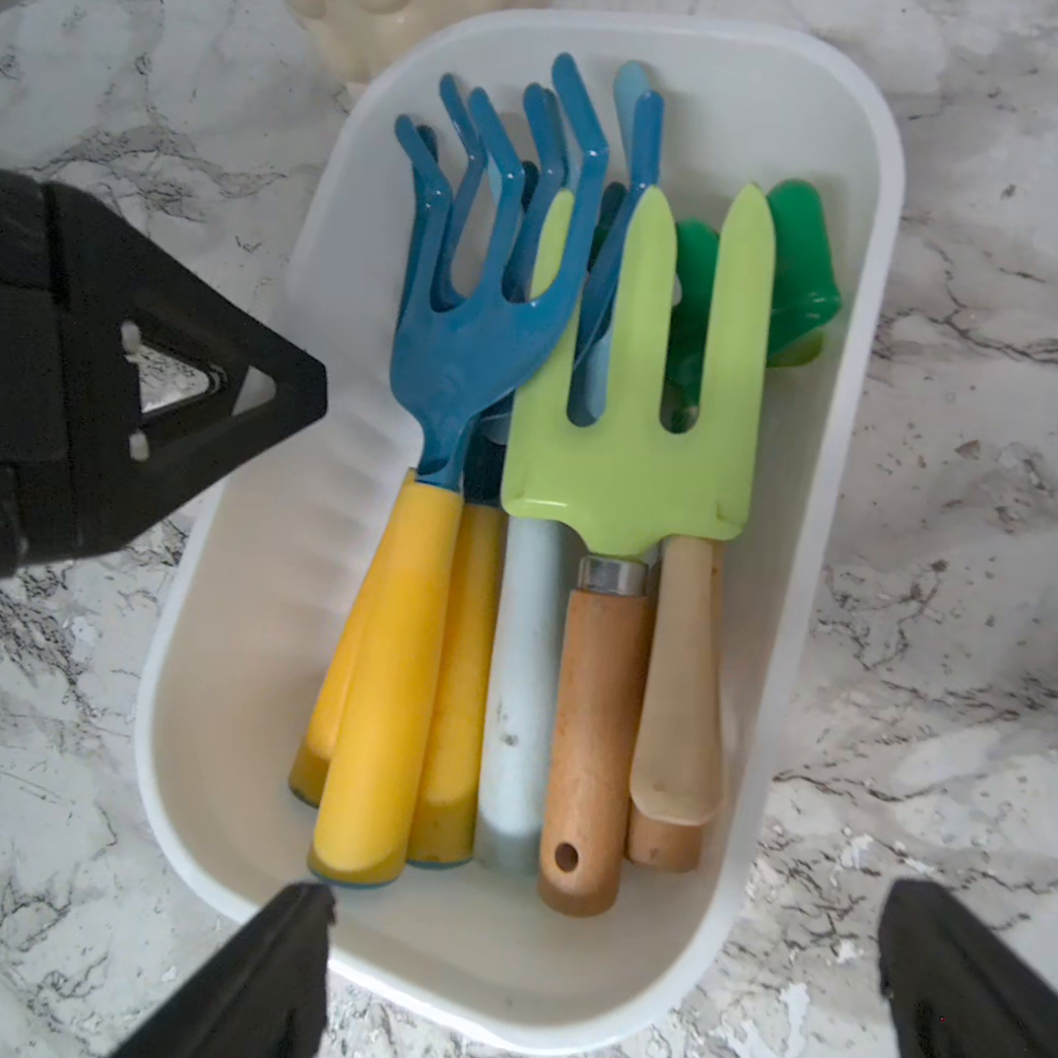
[request] Tell me how far into the scene the yellow handle at <393, 685> sits, measured from the camera. (Unit: millimetres) Tell me briefly.
[reply] It's roughly 184 mm from the lens.
[request] For a 9.3 mm opening, is the yellow handle at <393, 685> narrow enough?
[reply] No.
[request] What's the distance to the wooden handle at <609, 622> from the camera position? (Unit: millimetres) Tell me briefly.
[reply] It's about 177 mm away.
[request] In the actual world, the wooden handle at <609, 622> is how far from the yellow handle at <393, 685>? (Unit: millimetres) Tell me briefly.
[reply] roughly 61 mm
